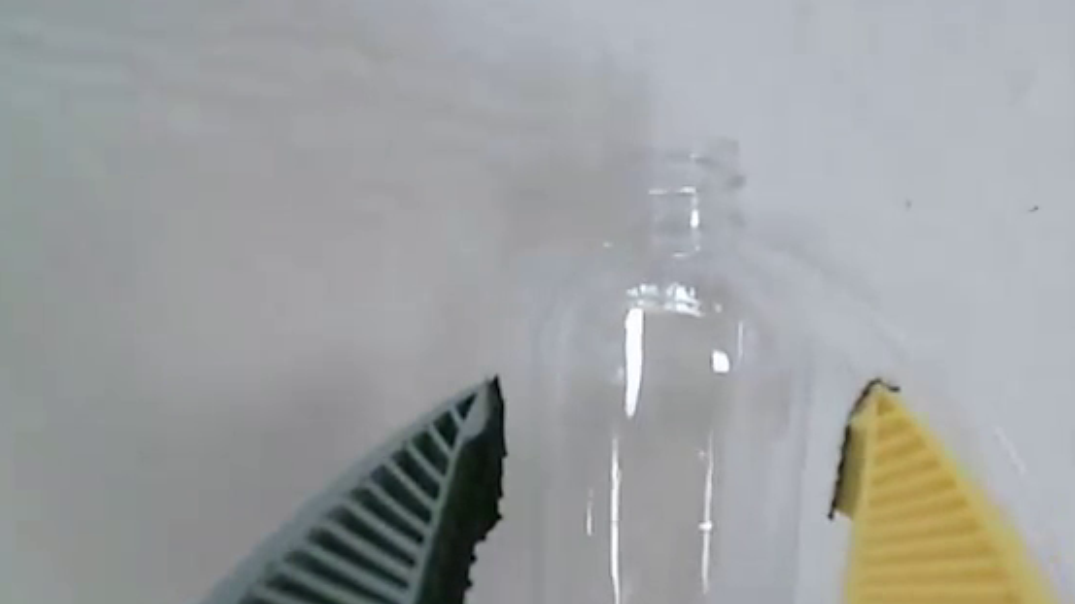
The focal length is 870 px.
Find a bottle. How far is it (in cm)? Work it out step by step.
Location: (669, 360)
Opposite edges: (547, 439), (801, 439)
Size in pixels = 801 − 547 = 254 px
True size ≈ 4.5 cm
Depth = focal length × true size / size in pixels = 870 × 4.5 / 254 = 15.4 cm
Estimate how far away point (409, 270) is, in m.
0.154
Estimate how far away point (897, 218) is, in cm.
14.2
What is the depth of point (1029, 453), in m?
0.150
